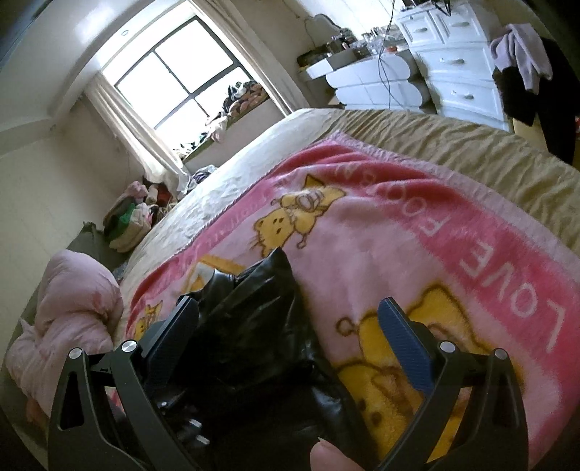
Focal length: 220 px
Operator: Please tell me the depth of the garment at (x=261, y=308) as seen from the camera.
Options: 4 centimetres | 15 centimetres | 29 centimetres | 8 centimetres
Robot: 29 centimetres
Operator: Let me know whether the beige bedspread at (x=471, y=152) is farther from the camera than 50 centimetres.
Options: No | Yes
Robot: No
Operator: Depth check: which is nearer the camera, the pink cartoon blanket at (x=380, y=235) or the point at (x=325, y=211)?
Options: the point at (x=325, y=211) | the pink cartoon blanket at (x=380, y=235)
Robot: the pink cartoon blanket at (x=380, y=235)
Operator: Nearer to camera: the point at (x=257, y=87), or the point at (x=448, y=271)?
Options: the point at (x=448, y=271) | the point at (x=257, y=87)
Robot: the point at (x=448, y=271)
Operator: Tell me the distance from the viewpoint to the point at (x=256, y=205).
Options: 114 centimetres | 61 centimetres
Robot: 61 centimetres
